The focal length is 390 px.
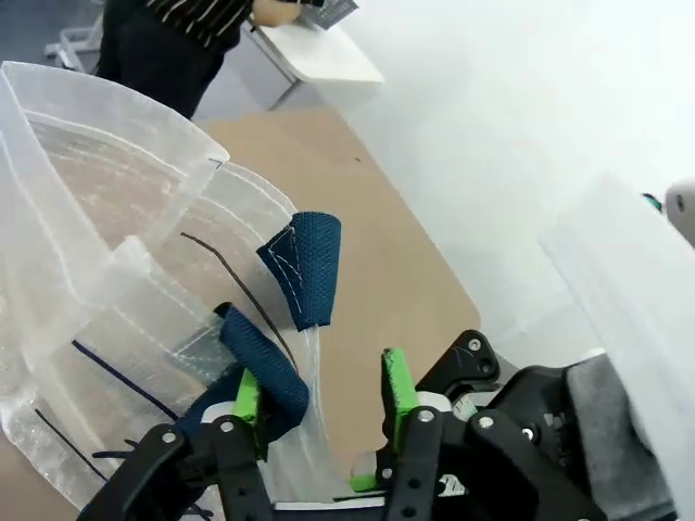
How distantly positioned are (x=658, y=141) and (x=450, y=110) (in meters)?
0.703

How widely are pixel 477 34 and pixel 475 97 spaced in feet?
0.729

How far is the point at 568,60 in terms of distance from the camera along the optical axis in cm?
96.6

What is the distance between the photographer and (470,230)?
1327 mm

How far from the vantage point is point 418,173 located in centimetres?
133.6

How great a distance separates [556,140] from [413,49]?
0.573 metres

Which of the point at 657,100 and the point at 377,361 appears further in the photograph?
the point at 657,100

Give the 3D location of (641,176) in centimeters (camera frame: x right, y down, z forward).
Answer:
(89.2, -32.6, 96.9)

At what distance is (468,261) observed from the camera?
4.496ft

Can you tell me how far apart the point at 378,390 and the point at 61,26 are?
2.251 metres

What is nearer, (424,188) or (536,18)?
(536,18)

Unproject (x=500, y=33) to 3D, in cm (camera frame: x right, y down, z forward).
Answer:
(46.8, -80.2, 103.7)

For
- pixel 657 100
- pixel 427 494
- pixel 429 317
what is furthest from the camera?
pixel 657 100

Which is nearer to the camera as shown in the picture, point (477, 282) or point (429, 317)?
point (429, 317)

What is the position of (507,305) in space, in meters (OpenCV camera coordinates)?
(0.556, 0.091, 1.357)

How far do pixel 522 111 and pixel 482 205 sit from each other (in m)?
0.351

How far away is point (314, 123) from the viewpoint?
702 millimetres

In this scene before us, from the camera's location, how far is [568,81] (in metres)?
0.992

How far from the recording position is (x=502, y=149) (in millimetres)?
1175

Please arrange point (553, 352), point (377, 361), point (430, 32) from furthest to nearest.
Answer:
point (553, 352) → point (430, 32) → point (377, 361)

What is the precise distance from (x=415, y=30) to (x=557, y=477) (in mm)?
1419

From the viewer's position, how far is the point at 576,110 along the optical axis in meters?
1.014

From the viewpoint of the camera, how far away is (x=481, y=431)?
3.84 inches
